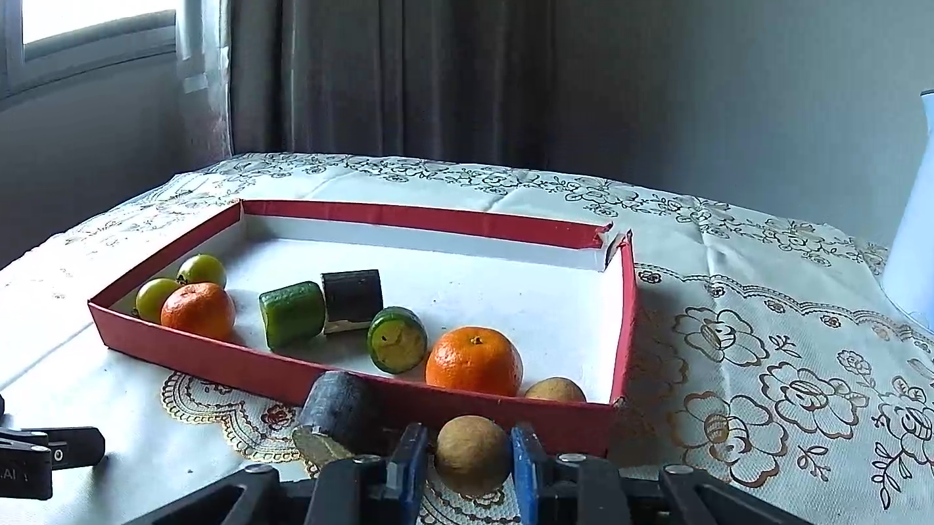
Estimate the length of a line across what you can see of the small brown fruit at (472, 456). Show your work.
True span ≈ 2.2 cm
Edge pixels: (472, 416), (472, 497)
Span in the image = 497 - 416 = 81 px
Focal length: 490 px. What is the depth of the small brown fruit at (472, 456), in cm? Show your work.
Depth = focal length * true span / span in the image = 490 * 2.2 / 81 = 13.3 cm
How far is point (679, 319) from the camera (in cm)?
30.2
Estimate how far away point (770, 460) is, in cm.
19.5
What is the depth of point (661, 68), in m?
0.983
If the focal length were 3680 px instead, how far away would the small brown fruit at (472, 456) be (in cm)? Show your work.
Depth = focal length * true span / span in the image = 3680 * 2.2 / 81 = 100.0 cm
